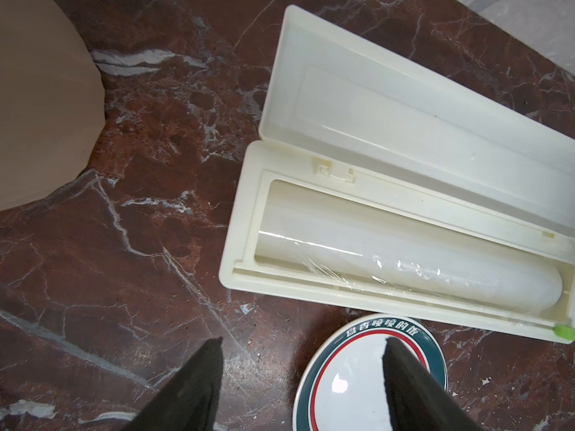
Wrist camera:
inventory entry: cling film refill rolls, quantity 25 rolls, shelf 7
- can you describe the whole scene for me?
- a cream plastic box lies open on a dark reddish-brown marbled surface, with a roll of clear plastic wrap inside it. below it is a white round dish with a dark green and red rim, partly hidden by the dark gripper fingers. a plain brown object pokes in at the top left corner.
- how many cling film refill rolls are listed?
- the entry lists 25 rolls.
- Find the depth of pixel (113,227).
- 8.4 inches from the camera.
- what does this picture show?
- it shows an open cream box holding a roll of plastic wrap, next to a white dish with a patterned rim on a marbled surface.
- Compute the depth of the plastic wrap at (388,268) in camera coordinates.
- The camera is 7.0 inches from the plastic wrap at (388,268).
